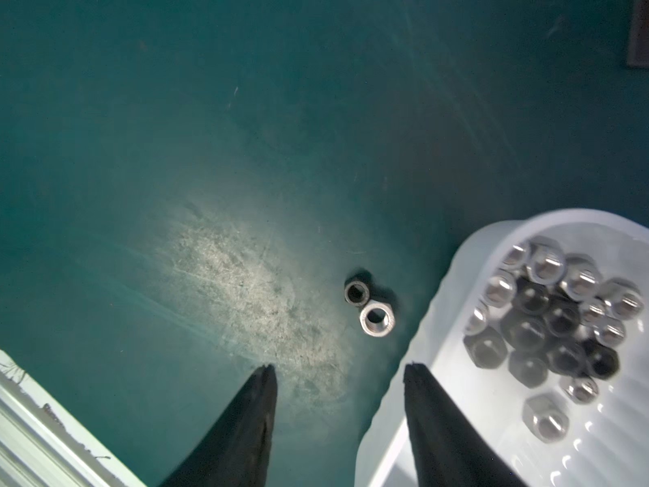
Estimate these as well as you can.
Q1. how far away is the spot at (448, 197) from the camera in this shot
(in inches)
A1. 7.5 inches

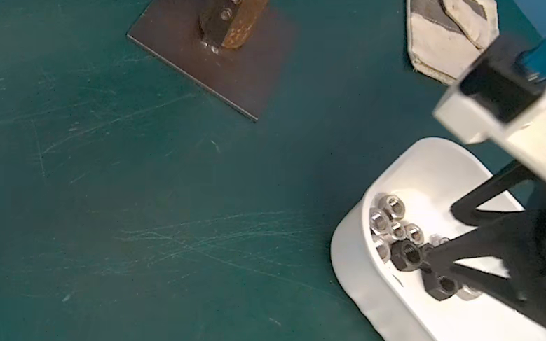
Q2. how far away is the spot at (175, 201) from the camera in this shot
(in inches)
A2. 14.1 inches

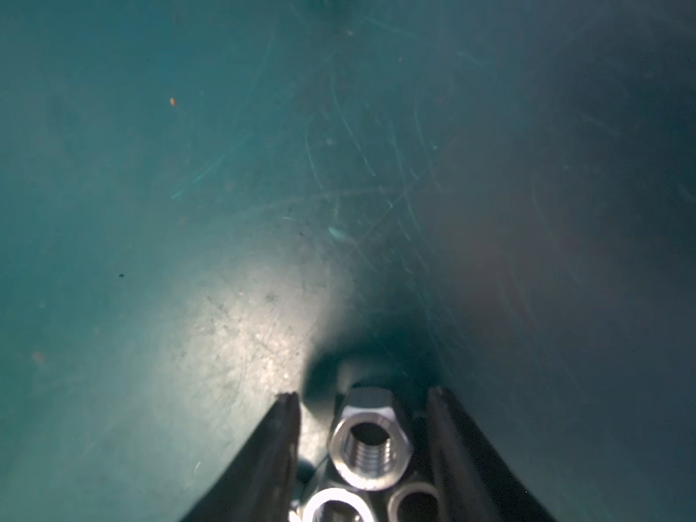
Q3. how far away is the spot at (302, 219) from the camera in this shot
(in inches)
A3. 4.0 inches

